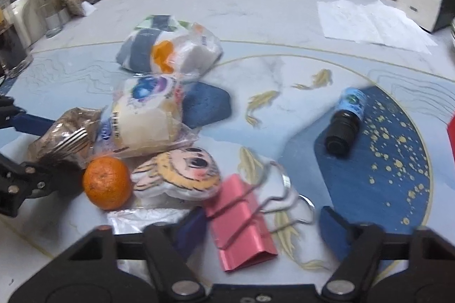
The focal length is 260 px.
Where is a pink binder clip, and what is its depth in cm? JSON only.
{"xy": [241, 235], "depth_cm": 13.8}
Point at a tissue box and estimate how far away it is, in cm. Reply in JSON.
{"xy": [433, 6], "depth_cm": 32.1}
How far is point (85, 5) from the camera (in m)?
0.429
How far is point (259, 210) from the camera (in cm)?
15.3
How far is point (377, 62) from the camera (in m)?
0.282
